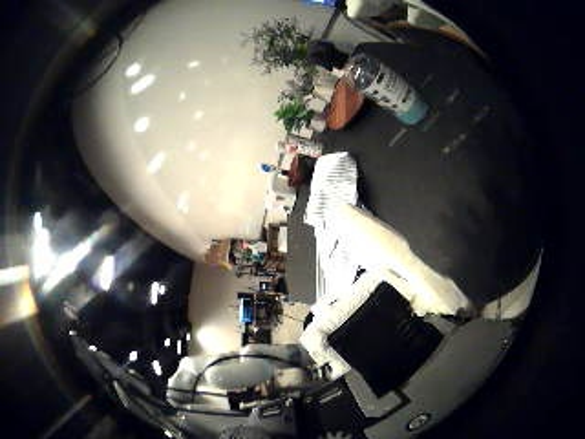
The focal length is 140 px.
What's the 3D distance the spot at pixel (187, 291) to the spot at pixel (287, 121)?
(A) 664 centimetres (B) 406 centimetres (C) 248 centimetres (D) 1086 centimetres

A

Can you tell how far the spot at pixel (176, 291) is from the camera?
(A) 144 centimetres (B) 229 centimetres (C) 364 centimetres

C

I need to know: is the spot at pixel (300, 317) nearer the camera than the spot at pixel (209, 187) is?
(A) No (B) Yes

A

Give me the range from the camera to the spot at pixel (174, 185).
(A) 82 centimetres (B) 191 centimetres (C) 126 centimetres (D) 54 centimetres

C

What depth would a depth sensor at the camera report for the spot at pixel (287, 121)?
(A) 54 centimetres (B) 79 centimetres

A

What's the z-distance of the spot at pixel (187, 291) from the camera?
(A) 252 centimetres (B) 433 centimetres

B

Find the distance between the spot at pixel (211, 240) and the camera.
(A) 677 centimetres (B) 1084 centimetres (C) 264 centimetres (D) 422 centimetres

C

